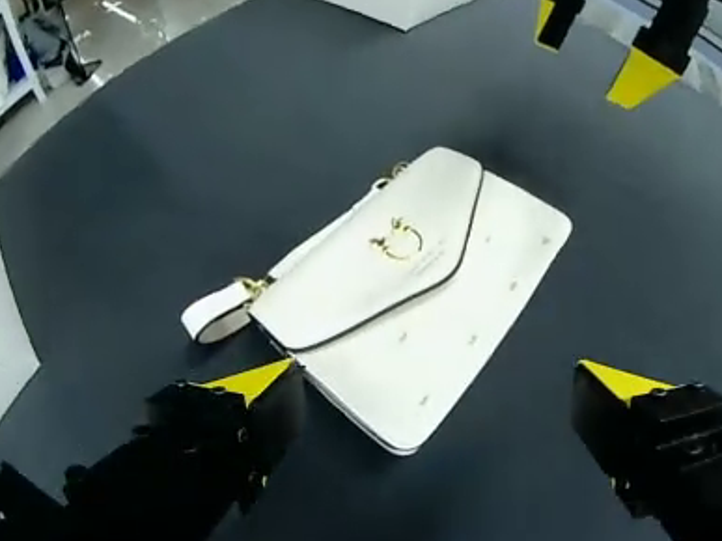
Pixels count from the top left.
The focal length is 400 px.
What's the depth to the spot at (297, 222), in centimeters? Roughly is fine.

About 33cm.

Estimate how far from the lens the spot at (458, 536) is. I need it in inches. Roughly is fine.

Depth: 9in.

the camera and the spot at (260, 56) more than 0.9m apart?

No.

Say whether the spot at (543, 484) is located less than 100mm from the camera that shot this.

No.

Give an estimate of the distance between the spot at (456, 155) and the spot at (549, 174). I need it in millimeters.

Around 135mm.

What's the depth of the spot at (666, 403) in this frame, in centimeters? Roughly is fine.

Around 6cm.

